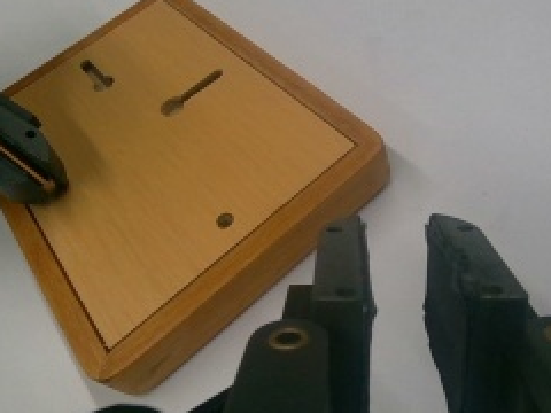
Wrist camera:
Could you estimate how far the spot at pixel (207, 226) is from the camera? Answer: Roughly 17.4 centimetres
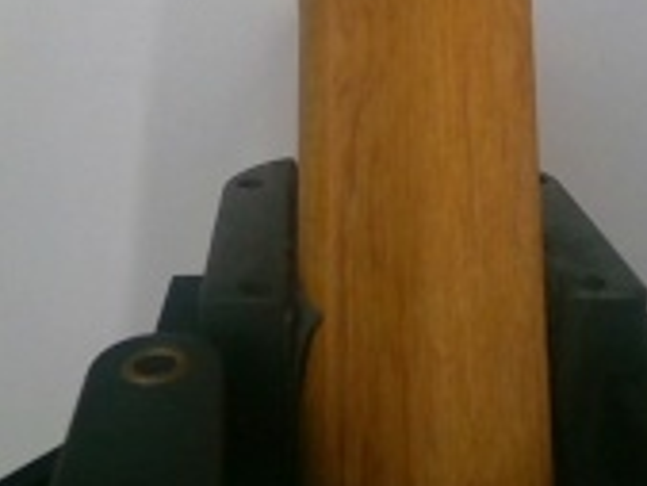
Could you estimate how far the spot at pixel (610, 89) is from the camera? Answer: Roughly 19.0 centimetres
